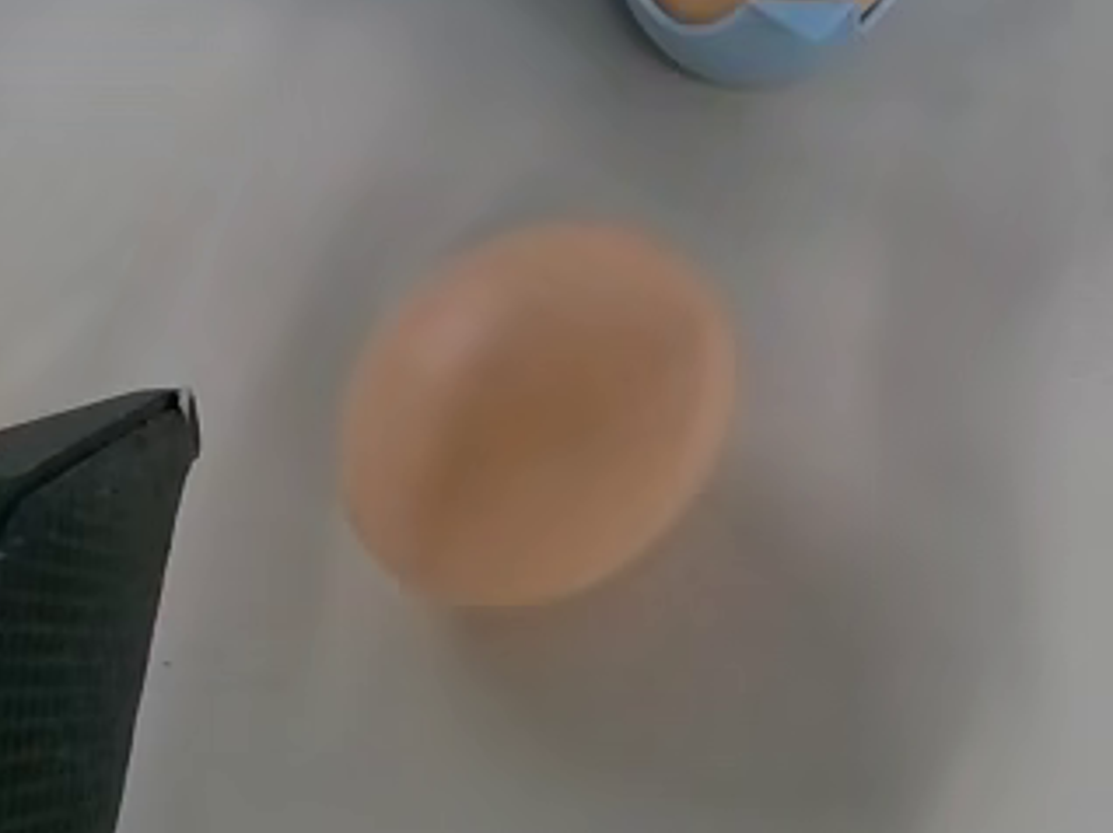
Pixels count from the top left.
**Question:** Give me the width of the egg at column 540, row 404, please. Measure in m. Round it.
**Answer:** about 0.05 m

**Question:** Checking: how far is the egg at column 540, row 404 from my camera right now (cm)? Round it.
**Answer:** about 15 cm

